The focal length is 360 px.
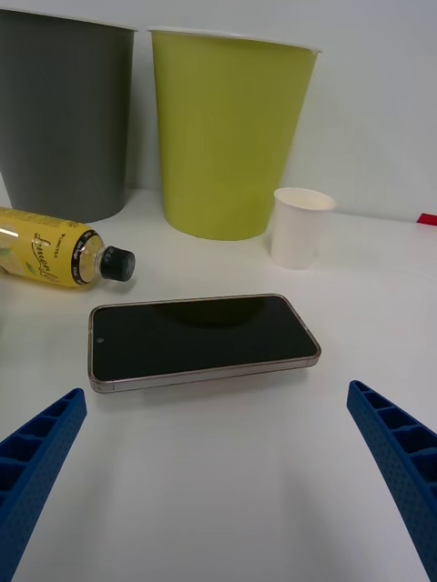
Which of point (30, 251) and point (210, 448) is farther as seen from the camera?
point (30, 251)

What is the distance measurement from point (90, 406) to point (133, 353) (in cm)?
5.0

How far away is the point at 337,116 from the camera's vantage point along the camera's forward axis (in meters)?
0.546

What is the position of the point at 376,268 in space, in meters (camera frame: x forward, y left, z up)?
(0.464, -0.208, 0.030)

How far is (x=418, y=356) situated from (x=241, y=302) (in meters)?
0.174

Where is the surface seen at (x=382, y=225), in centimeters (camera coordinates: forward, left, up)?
(59.6, -27.8, 11.1)

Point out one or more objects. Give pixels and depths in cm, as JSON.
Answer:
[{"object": "gray bin", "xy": [63, 117], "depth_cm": 39.5}]

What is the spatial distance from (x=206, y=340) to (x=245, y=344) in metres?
0.028

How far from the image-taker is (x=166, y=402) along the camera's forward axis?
10.01 inches

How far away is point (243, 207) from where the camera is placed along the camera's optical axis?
0.463 meters

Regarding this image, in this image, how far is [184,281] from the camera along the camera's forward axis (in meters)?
0.389

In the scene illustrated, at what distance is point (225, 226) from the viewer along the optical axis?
0.472 metres

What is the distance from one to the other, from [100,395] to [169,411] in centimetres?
5.1

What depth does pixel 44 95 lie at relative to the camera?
1.235 feet

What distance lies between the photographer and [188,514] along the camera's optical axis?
19.4 centimetres

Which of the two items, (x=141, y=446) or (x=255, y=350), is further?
(x=255, y=350)

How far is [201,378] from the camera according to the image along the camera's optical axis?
0.769 feet

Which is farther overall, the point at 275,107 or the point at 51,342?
the point at 275,107
